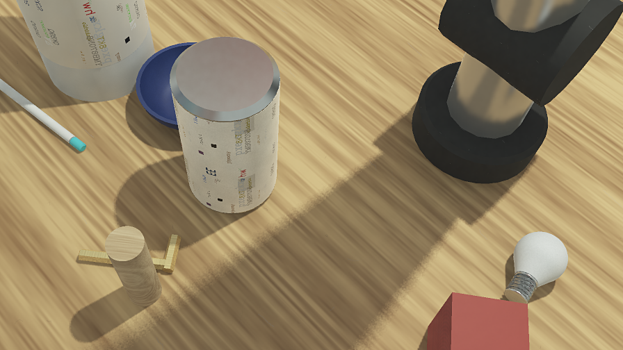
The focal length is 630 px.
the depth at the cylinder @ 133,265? 36.9 cm
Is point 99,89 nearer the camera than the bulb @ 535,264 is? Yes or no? no
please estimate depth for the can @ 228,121 36.5 cm
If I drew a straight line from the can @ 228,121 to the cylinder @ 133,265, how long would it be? 10.1 cm
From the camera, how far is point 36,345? 40.7 cm
